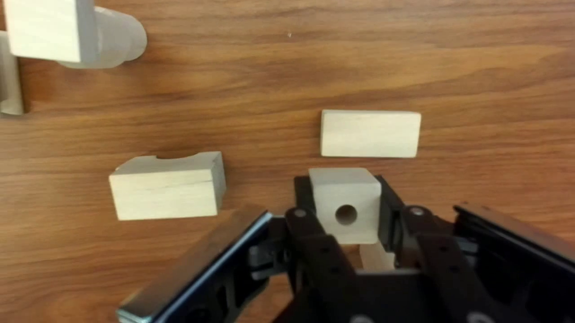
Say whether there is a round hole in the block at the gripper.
Yes, the block at the gripper has a round hole in it.

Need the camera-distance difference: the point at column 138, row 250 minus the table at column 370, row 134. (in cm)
How much farther the point at column 138, row 250 is than the table at column 370, row 134 from the camera: 4.5 centimetres.

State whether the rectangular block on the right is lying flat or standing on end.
Lying flat

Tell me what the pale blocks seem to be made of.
The pale blocks seem to be made of wood.

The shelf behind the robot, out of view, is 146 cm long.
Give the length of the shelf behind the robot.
146 cm

